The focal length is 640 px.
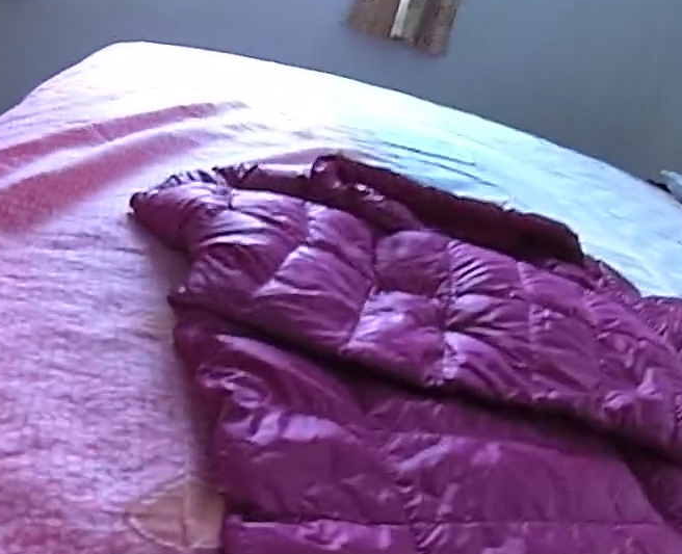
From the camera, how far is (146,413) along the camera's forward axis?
22.0cm

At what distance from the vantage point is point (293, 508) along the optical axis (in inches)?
7.22

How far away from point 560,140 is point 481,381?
7.527 feet

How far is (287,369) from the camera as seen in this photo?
0.766ft

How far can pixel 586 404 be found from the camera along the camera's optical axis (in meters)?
0.271

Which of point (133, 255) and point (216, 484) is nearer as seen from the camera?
point (216, 484)

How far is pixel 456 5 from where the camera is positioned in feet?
6.531

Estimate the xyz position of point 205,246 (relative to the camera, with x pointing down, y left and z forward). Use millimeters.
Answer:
(-15, 60, 283)

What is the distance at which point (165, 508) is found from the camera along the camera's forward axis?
18.1 centimetres

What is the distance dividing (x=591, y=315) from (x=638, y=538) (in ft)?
0.494

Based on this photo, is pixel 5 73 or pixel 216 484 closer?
pixel 216 484

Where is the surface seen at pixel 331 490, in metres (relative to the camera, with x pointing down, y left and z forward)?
(0.068, 0.003, 0.195)

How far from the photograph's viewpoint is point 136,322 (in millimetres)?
268

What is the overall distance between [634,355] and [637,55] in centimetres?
232.0

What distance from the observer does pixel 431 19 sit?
6.557 ft

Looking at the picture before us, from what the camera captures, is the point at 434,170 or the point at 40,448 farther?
the point at 434,170

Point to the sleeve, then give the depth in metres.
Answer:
(544, 361), 0.288 metres

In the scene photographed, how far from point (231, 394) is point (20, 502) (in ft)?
0.263
